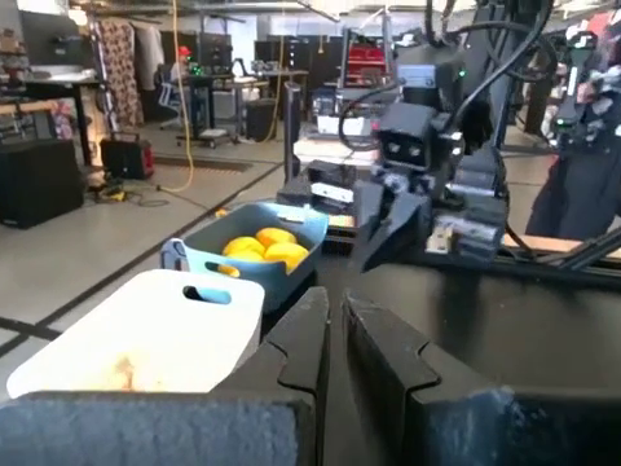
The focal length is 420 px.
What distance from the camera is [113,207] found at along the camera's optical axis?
3399mm

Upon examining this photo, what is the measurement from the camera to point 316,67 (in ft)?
14.978

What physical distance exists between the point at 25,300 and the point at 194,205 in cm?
162.5

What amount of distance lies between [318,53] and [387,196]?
179.34 inches

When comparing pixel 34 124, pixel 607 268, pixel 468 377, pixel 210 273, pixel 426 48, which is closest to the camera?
pixel 468 377

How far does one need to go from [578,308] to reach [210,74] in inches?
183.71

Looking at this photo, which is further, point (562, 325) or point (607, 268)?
point (607, 268)

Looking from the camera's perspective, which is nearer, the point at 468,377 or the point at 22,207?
the point at 468,377

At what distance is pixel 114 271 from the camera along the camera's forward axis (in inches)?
93.06

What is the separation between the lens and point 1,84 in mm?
3258

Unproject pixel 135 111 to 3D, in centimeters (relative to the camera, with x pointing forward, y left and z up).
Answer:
(440.9, 187.1, 128.9)

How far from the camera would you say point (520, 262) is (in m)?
0.641

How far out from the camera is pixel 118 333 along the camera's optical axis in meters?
0.387

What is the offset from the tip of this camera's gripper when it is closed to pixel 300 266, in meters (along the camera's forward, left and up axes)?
(0.434, 0.020, -0.023)

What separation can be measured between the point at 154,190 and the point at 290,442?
4.079m

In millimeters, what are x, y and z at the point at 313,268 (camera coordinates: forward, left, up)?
(615, -4, -52)

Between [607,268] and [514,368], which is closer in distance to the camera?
[514,368]

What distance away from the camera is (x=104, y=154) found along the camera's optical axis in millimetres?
3974

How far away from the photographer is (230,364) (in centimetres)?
35.0

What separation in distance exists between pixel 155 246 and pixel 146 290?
243.5 centimetres

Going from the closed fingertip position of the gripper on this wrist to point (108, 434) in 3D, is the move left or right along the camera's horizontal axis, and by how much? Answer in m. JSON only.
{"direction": "left", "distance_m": 0.025}

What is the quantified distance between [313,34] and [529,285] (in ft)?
14.509

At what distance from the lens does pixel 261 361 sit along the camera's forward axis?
6.6cm

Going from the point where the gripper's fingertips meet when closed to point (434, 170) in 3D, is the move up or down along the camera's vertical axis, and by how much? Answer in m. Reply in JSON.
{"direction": "up", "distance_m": 0.073}

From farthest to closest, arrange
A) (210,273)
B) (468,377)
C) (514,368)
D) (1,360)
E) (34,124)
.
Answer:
(34,124)
(1,360)
(210,273)
(514,368)
(468,377)

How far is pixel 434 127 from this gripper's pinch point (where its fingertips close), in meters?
0.265

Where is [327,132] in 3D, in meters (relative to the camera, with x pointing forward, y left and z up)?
(1.889, -0.076, 0.450)
